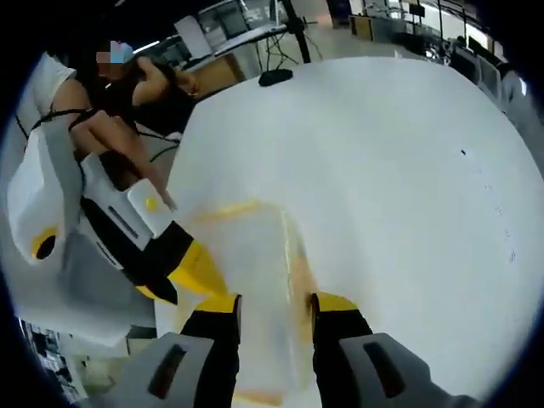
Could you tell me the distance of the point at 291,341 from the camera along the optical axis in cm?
16.0

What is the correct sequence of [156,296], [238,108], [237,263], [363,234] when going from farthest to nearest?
[238,108] → [237,263] → [363,234] → [156,296]

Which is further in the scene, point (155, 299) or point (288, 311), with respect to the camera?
point (155, 299)

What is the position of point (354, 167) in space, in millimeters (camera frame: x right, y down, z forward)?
(114, -60, 231)

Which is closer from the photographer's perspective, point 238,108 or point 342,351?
point 342,351

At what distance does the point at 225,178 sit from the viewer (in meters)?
0.29

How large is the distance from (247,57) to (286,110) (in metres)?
1.77

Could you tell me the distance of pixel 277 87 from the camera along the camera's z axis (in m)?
0.41

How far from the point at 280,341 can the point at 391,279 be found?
0.463 ft

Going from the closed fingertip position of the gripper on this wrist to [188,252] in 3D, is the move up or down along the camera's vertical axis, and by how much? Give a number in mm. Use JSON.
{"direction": "up", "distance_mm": 29}

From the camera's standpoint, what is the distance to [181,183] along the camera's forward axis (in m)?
0.33

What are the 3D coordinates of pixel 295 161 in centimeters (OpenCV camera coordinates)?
(3.2, -7.2, 26.5)

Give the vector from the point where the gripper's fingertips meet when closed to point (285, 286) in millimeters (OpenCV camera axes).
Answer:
(1, 32, 62)

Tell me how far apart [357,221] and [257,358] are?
0.20 meters

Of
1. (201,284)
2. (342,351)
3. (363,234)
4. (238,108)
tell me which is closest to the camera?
(342,351)

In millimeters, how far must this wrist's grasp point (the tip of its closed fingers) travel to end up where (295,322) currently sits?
81

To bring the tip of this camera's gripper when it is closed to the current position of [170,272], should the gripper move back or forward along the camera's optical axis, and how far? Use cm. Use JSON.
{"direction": "back", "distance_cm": 3.6}

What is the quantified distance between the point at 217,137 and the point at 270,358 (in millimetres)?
412

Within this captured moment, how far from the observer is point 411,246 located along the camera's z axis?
16.3cm

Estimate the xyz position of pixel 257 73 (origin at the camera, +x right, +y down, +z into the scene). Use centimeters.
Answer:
(-18.0, -148.9, 155.3)

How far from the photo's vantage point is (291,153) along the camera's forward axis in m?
0.28

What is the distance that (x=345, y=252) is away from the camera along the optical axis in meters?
0.19

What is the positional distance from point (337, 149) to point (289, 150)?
0.08 metres

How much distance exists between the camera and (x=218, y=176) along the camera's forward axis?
0.30m

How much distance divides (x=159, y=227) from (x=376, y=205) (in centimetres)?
22.4

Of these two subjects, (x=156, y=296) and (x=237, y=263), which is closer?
(x=156, y=296)

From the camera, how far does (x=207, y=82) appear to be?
1.43 meters
